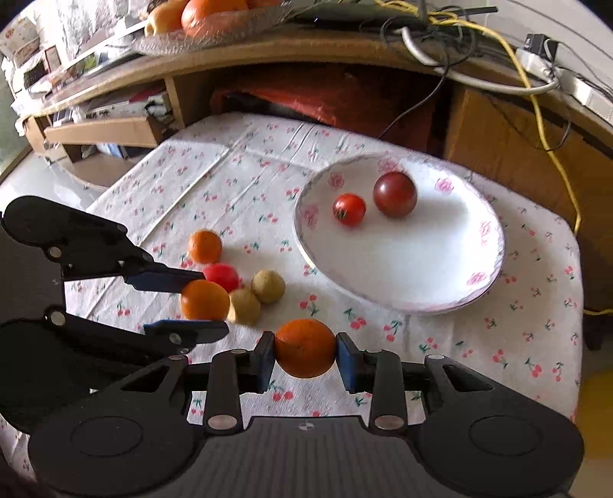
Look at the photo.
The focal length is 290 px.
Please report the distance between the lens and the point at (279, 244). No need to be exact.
It's about 25 cm away.
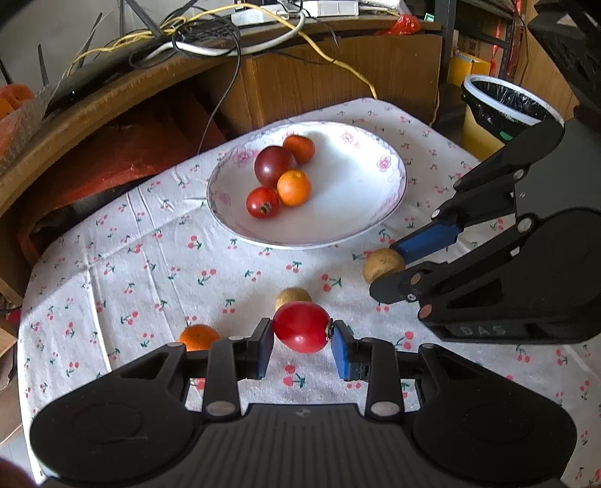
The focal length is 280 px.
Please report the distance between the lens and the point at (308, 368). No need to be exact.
It's about 17 cm away.
